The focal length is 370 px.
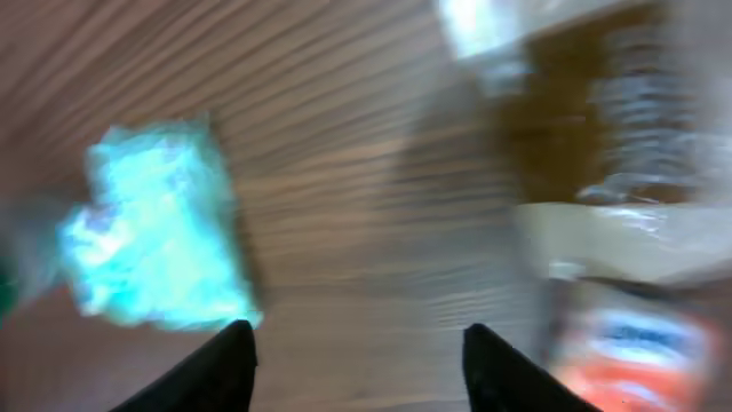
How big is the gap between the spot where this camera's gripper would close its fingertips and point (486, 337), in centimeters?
3.1

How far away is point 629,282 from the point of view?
0.170 meters

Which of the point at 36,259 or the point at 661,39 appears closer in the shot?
the point at 661,39

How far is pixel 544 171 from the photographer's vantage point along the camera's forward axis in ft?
0.537

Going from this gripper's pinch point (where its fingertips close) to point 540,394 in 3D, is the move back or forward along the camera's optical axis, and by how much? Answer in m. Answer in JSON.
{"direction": "back", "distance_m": 0.036}

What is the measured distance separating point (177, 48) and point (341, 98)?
0.097 metres

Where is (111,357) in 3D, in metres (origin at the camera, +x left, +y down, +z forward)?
(0.235, 0.143, 0.344)

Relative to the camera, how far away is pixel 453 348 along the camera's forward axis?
8.48 inches

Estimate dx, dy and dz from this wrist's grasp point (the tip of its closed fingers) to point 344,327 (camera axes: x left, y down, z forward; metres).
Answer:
(0.011, 0.044, 0.142)

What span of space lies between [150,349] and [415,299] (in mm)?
249

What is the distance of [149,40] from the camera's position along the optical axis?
0.667 feet

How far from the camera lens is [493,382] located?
0.074 m

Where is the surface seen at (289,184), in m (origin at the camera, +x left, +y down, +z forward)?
(0.041, -0.011, 0.209)

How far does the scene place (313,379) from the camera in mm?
264

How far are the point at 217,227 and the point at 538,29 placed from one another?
186 millimetres

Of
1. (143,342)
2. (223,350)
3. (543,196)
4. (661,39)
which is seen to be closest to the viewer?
(223,350)

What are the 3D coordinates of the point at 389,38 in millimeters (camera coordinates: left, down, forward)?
(-12, -74, 164)

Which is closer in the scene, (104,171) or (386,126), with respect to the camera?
(386,126)

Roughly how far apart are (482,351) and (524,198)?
0.357 ft

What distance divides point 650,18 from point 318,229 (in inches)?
6.81

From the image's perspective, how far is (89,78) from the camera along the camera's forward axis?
0.226 metres

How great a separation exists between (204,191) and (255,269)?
0.207 ft

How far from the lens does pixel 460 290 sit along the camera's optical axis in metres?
0.200

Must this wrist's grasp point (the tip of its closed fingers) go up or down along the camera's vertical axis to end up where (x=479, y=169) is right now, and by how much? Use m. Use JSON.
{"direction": "up", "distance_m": 0.051}

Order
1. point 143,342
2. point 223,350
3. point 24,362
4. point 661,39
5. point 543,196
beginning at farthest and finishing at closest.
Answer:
point 24,362 > point 143,342 > point 543,196 > point 661,39 > point 223,350

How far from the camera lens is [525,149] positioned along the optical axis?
16.3 cm

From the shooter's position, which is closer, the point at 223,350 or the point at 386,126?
the point at 223,350
